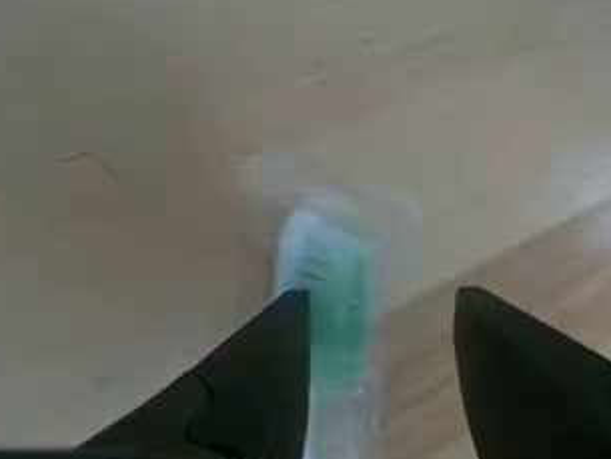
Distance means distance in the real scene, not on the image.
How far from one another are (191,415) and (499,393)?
43 mm

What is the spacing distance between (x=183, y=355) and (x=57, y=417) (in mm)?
22

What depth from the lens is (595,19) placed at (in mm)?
132

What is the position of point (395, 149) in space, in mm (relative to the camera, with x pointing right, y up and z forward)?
(17, 15, 119)

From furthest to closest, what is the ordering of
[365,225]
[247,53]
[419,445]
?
1. [419,445]
2. [365,225]
3. [247,53]

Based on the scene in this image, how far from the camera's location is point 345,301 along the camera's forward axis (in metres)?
0.126

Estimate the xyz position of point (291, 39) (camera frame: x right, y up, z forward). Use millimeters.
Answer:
(-2, 30, 102)

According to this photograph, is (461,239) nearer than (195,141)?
No

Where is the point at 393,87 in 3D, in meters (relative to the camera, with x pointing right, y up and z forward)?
(0.016, 0.025, 0.114)

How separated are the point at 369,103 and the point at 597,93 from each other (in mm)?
61

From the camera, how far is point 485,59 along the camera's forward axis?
0.401ft

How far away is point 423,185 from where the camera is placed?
0.413 ft

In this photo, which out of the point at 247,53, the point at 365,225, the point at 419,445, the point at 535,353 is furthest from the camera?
the point at 419,445

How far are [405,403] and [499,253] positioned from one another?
0.039m

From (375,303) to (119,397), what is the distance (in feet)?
0.167

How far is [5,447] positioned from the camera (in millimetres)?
103

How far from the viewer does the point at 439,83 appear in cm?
11.9

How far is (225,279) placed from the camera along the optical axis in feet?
0.368

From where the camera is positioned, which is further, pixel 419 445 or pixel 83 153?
pixel 419 445

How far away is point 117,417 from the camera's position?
0.363ft

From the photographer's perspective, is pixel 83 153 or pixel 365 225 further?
pixel 365 225

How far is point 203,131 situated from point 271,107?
0.012 metres

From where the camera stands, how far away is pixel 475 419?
0.314ft
